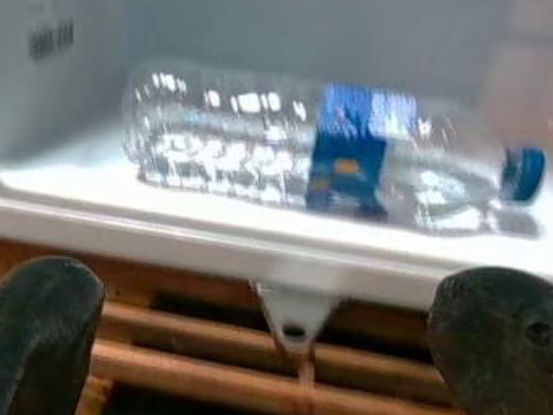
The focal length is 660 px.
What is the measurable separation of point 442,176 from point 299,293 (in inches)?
3.57

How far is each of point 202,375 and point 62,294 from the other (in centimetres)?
22.1

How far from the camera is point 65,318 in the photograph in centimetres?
7.6

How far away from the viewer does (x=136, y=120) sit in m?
0.373

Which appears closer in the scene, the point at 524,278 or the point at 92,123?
the point at 524,278

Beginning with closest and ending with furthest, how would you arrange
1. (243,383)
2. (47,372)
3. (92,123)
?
(47,372), (243,383), (92,123)

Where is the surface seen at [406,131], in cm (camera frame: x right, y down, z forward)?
(6.3, -3.7, 33.2)

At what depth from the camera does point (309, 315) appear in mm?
324

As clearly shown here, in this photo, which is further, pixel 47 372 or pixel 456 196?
pixel 456 196

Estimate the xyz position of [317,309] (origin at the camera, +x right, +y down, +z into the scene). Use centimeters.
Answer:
(2.0, 5.1, 32.7)

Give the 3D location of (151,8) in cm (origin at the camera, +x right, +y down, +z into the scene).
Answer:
(-9.1, -14.3, 47.1)

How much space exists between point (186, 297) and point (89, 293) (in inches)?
10.45

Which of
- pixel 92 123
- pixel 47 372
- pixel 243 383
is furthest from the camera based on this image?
pixel 92 123

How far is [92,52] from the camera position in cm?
43.7

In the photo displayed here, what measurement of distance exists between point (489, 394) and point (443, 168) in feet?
0.828

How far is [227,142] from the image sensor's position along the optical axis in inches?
14.65

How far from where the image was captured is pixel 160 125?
1.233 ft

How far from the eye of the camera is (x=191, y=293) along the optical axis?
0.351 metres

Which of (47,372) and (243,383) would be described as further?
(243,383)

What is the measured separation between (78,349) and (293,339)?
238mm

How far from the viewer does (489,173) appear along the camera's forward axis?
338 mm

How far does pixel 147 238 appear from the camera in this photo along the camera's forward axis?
33.1 cm
